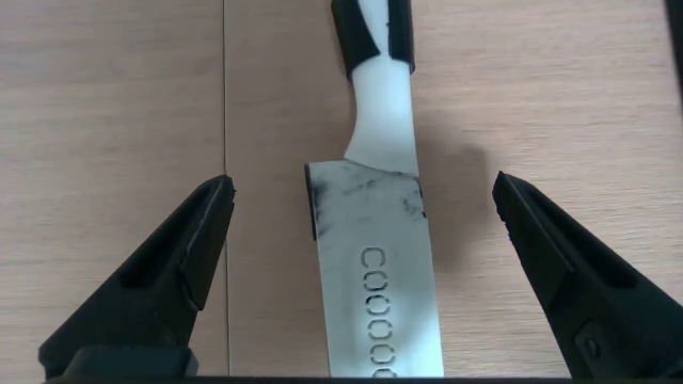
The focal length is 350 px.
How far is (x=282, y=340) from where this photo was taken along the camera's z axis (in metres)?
0.154

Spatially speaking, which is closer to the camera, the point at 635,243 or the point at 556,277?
the point at 556,277

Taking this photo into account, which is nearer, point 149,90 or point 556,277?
point 556,277

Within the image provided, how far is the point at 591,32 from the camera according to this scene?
0.158 metres

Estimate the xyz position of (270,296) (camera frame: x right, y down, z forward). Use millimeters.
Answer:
(-31, 47, 157)

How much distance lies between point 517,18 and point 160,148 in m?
0.180

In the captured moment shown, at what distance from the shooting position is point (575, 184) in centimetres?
15.6

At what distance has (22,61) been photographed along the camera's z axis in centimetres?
17.8

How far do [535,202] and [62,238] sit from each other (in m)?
0.198

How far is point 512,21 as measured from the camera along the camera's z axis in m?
0.161

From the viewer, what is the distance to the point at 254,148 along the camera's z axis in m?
0.169

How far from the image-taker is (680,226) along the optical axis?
15.0cm

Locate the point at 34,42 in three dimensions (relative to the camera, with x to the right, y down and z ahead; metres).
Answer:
(-0.157, -0.077, 0.180)

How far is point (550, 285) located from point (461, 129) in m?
0.089

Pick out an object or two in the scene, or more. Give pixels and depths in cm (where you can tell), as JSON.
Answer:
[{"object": "woodgrain counter", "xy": [107, 107], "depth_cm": 17.3}, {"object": "knife", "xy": [367, 245]}]

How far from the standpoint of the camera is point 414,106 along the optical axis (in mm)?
163

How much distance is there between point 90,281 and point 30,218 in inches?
1.69
